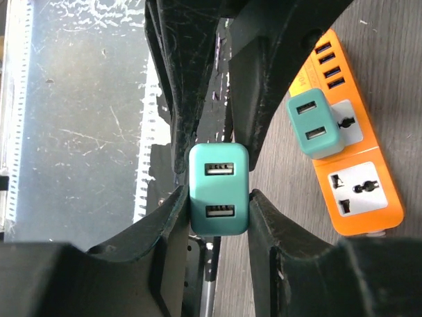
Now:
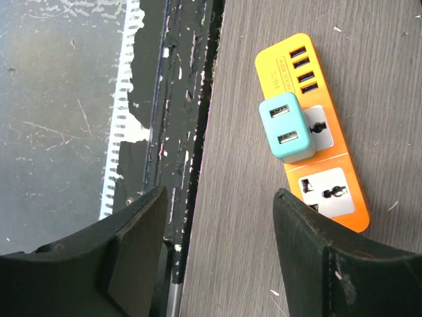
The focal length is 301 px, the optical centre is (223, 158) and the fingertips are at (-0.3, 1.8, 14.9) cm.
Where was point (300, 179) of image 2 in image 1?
[330, 175]
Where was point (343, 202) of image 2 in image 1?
[375, 197]
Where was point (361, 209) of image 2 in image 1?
[395, 204]
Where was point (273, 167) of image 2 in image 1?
[302, 163]
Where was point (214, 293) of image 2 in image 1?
[247, 290]
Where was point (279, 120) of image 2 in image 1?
[306, 116]
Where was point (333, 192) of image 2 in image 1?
[364, 187]
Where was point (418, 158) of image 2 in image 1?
out of view
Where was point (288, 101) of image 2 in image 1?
[314, 97]
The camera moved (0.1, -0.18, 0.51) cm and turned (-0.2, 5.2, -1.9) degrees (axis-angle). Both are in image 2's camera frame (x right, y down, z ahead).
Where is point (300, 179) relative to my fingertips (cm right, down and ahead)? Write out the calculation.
In image 1: (330, 175)
Lens distortion: small
Corrected for the turn = (330, 175) rotated by (0.2, -5.2, 1.9) degrees = (300, 176)
Shift in y = 176 - 179 = -3 px, too small to triangulate
Estimated depth: about 22.9 cm
Right of the camera = (x - centre x) * depth / focal length = (300 - 223) * 22.9 / 301 = 5.9 cm
Down from the camera = (y - centre y) * depth / focal length = (179 - 158) * 22.9 / 301 = 1.6 cm
From the fingertips = (right, down, depth) - fingertips = (5.9, 1.6, 22.9) - (-0.3, 1.8, 14.9) = (6.2, -0.2, 8.0) cm
Between the fingers? no
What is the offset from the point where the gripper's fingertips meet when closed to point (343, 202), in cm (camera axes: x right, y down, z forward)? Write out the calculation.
In image 1: (375, 197)
Lens distortion: small
Corrected for the turn = (375, 197) rotated by (0.2, -5.2, 1.9) degrees = (341, 199)
Shift in y = 199 - 202 = -3 px, too small to triangulate
Estimated depth: about 21.4 cm
Right of the camera = (x - centre x) * depth / focal length = (343 - 223) * 21.4 / 301 = 8.5 cm
Down from the camera = (y - centre y) * depth / focal length = (202 - 158) * 21.4 / 301 = 3.1 cm
From the fingertips = (right, down, depth) - fingertips = (8.5, 3.1, 21.4) - (-0.3, 1.8, 14.9) = (8.8, 1.3, 6.5) cm
Between the fingers? no
